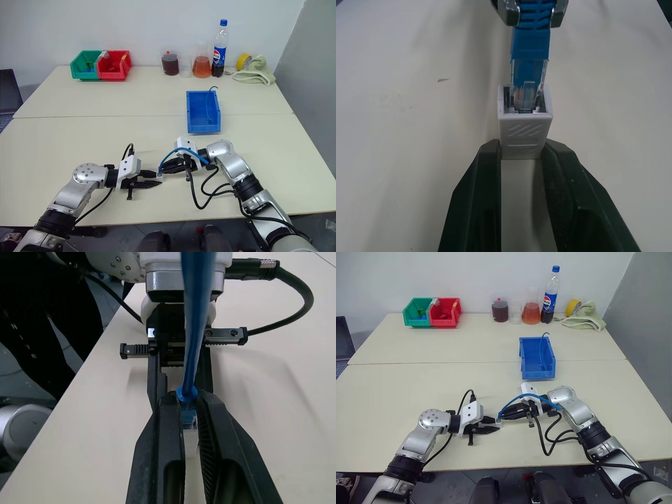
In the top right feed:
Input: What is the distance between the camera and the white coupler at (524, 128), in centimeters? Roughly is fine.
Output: 8 centimeters.
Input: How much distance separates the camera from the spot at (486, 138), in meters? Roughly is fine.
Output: 0.11 meters.
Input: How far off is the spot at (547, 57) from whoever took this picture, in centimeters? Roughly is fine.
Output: 7 centimeters.
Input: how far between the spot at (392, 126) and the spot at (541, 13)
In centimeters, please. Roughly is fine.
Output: 10 centimeters.
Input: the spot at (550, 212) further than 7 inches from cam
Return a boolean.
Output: False
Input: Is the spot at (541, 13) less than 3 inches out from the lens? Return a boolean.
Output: True
